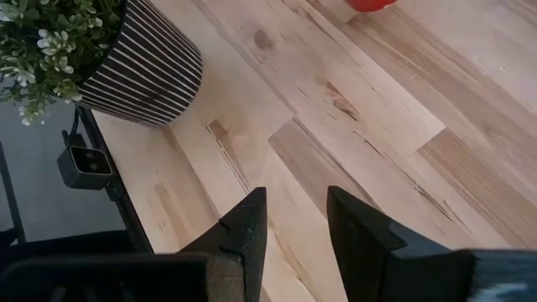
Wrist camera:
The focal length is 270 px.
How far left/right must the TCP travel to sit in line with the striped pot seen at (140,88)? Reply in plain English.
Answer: For the fingers to line up with the striped pot, the hand should shift 143 mm to the left.
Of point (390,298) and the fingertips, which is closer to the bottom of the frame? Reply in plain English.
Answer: Point (390,298) is nearer the bottom of the frame than the fingertips.
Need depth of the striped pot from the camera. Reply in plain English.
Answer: The distance between the lens and the striped pot is 270 mm.
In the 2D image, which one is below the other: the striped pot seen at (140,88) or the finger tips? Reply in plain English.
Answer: In the 2D image, the finger tips are below the striped pot seen at (140,88).
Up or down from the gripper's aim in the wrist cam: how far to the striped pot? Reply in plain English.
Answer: In the tool frame, the up-or-down offset from the tool line to the striped pot is 20 mm up.
